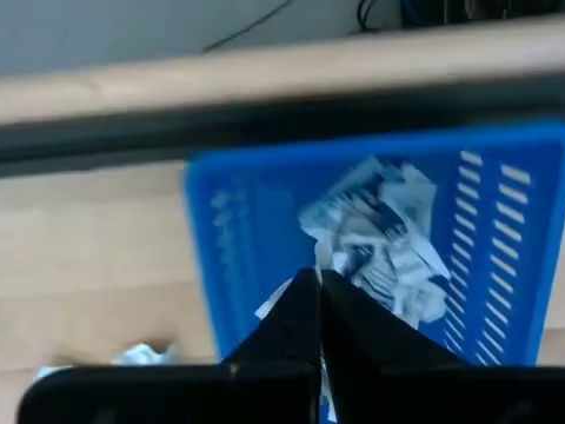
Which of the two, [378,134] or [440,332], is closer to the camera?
[378,134]

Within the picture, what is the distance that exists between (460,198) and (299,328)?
120 millimetres

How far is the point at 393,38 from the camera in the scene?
14.9 cm

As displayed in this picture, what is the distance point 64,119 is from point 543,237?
0.180 metres

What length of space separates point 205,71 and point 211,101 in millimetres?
12

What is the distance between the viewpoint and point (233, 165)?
108 millimetres

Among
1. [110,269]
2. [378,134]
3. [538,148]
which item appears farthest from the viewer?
[110,269]

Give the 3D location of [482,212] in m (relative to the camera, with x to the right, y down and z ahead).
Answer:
(0.078, 0.000, 0.149)

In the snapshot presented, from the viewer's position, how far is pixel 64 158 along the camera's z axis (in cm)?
14.4

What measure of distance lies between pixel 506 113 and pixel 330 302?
0.106m

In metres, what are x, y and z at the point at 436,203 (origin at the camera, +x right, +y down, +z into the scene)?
(0.069, -0.004, 0.171)

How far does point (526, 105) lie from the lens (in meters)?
0.139

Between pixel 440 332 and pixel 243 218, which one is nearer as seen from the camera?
pixel 243 218

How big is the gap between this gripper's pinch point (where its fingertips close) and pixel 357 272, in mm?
63

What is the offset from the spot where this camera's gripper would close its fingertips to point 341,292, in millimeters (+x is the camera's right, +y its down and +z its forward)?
(4, -2, -22)

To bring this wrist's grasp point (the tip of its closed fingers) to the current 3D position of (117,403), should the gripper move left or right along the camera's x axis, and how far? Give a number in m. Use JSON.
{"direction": "left", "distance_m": 0.025}

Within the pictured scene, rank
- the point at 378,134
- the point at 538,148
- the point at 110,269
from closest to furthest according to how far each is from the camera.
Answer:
the point at 538,148, the point at 378,134, the point at 110,269

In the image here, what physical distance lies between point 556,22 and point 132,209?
0.619ft

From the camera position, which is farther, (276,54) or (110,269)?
(110,269)

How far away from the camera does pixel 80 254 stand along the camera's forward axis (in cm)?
18.3

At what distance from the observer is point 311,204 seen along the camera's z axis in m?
0.170

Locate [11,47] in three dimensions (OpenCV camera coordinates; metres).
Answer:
(-0.125, -0.076, 0.174)

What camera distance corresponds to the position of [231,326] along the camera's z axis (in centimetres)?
13.7

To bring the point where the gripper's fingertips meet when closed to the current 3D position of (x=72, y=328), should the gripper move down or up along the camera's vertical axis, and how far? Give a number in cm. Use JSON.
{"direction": "down", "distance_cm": 4.1}

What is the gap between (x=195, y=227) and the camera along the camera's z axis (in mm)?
115

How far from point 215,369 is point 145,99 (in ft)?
0.476

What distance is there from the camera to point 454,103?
0.141 metres
